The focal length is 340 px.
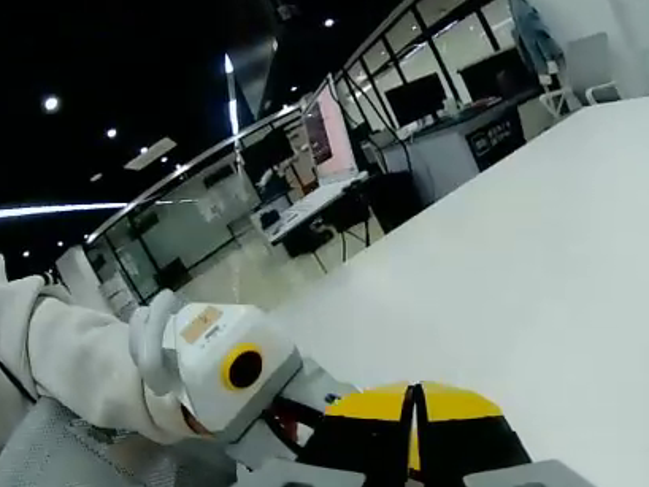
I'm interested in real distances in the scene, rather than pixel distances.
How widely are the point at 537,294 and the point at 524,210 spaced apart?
0.692 feet

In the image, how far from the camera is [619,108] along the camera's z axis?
57.7 centimetres

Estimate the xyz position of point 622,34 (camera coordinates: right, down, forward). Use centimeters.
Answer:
(176.2, -133.2, 114.3)

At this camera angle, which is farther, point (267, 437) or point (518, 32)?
point (518, 32)

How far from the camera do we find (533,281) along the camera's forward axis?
284mm

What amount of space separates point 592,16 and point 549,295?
2316 millimetres

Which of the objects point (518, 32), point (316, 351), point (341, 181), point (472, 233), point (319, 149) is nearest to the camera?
point (316, 351)

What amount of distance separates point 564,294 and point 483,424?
0.245m

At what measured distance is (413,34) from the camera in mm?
3844

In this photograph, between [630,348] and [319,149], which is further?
[319,149]

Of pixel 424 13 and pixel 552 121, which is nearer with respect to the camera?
pixel 552 121

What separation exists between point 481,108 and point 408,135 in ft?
2.351

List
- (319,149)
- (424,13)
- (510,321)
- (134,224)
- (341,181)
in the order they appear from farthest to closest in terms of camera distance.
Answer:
(134,224) > (424,13) > (319,149) > (341,181) > (510,321)

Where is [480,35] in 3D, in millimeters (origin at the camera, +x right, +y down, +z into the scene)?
(1637, -2380, 2970)

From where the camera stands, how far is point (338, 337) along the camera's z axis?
40.8 cm

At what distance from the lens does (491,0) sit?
8.386 feet

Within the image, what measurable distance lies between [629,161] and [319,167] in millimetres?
788

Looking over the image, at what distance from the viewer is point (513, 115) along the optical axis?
1.919m

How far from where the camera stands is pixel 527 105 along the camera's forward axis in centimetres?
188.4

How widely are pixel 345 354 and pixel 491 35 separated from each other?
385.2 centimetres

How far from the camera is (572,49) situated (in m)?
1.508

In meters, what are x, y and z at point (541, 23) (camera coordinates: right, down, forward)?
(1.400, -1.542, 1.574)

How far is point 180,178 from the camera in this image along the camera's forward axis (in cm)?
507.1
